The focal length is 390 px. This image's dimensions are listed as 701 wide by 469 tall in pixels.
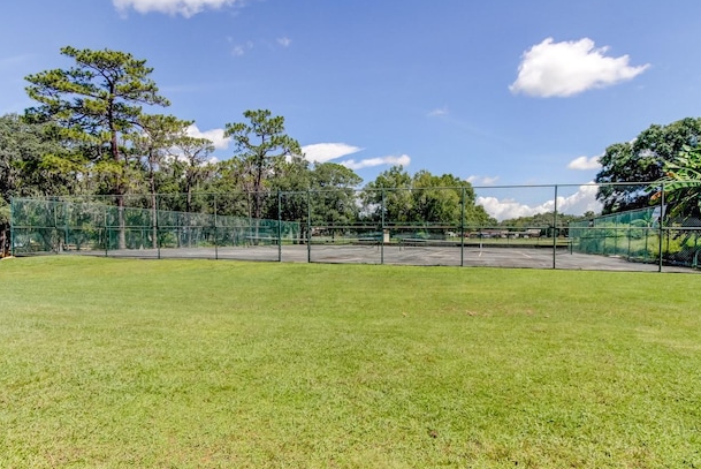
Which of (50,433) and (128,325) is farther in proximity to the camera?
(128,325)

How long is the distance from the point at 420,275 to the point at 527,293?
3.01m

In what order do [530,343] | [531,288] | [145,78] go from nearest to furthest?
[530,343]
[531,288]
[145,78]

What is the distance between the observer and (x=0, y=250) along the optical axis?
21.9 m

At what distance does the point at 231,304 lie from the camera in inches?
241

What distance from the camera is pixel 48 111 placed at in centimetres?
2081

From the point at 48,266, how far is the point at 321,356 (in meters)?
13.5

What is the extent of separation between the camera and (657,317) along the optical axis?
201 inches

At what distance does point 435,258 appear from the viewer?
1457 cm

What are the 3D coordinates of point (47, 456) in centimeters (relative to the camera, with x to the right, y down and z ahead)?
(-155, 114, 198)

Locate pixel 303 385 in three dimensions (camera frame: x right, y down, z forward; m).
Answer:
(-0.35, 1.12, 2.88)

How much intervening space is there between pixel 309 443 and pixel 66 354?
2.71 metres

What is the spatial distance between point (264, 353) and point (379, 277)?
6230 millimetres

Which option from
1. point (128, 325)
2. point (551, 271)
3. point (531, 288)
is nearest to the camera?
point (128, 325)

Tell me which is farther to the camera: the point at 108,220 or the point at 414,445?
the point at 108,220

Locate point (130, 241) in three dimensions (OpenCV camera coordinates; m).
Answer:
(-11.12, 0.35, 19.53)

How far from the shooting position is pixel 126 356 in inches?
136

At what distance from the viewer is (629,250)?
14816 millimetres

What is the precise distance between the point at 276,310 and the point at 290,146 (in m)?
29.0

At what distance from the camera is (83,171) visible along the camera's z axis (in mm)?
20821

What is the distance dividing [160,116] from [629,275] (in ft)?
86.0

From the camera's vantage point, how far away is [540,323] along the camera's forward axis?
4.82 meters
